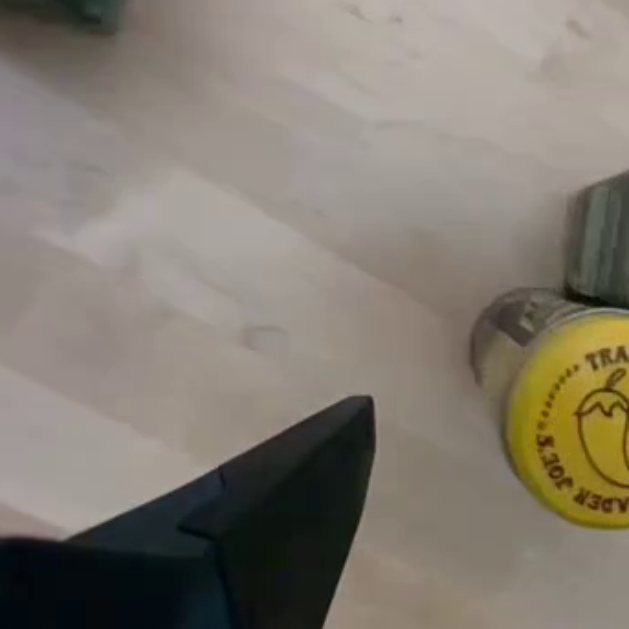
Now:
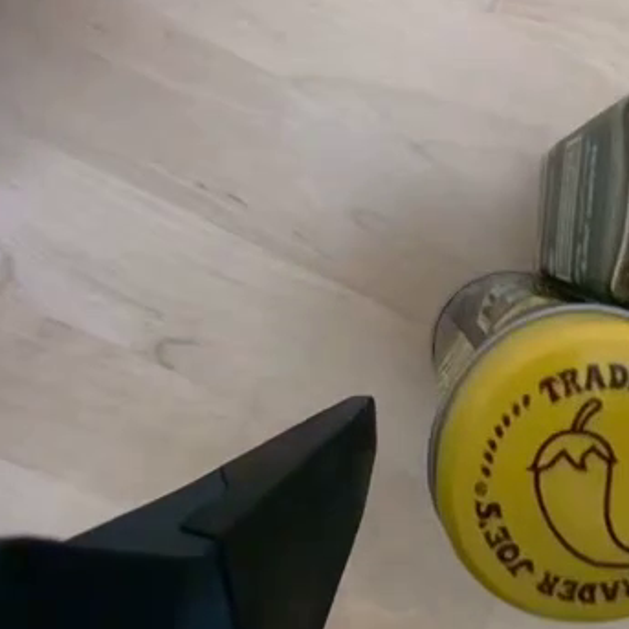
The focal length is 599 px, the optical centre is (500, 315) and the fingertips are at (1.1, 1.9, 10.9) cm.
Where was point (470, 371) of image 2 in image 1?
[533, 345]
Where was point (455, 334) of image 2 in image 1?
[496, 333]
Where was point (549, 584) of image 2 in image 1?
[582, 496]
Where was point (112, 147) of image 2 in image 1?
[226, 168]
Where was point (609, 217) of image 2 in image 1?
out of view
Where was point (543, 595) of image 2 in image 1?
[577, 504]
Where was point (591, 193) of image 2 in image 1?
[615, 231]
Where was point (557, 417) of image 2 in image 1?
[596, 379]
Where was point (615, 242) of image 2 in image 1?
out of view
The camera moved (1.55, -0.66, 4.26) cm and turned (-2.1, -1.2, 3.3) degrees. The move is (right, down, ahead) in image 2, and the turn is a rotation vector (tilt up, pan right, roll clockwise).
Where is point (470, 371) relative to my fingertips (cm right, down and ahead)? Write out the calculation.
Match in image 1: (533, 345)
Lens distortion: small
With the camera's turn undone = (533, 345) rotated by (2.1, 1.2, -3.3) degrees = (547, 321)
Parallax in x = 547 - 470 = 77 px
Pixels from centre = 547 - 500 = 47 px
Depth = (focal length × move right - pixels from centre × move ahead) / parallax = (599 × 1.55 - 47 × 4.26) / 77 = (928.45 - 200.22) / 77 = 728.23 / 77 = 9.5 cm
Right of the camera = (x - centre x) × depth / focal length = (470 - 500) × 9.5 / 599 = -0.5 cm
Down from the camera = (y - centre y) × depth / focal length = (371 - 315) × 9.5 / 599 = 0.9 cm
From the fingertips = (right, down, depth) - fingertips = (-0.5, 0.9, 9.5) - (1.1, 1.9, 10.9) = (-1.6, -1.0, -1.4) cm
Between the fingers? maybe
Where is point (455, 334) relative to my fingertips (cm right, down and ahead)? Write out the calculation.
Match in image 1: (496, 333)
Lens distortion: small
With the camera's turn undone = (496, 333) rotated by (2.1, 1.2, -3.3) degrees = (509, 311)
Parallax in x = 509 - 455 = 54 px
Pixels from centre = 509 - 500 = 9 px
Depth = (focal length × move right - pixels from centre × move ahead) / parallax = (599 × 1.55 - 9 × 4.26) / 54 = (928.45 - 38.34) / 54 = 890.11 / 54 = 16.5 cm
Right of the camera = (x - centre x) × depth / focal length = (455 - 500) × 16.5 / 599 = -1.2 cm
Down from the camera = (y - centre y) × depth / focal length = (334 - 315) × 16.5 / 599 = 0.5 cm
From the fingertips = (right, down, depth) - fingertips = (-1.2, 0.5, 16.5) - (1.1, 1.9, 10.9) = (-2.3, -1.4, 5.6) cm
Between the fingers? no
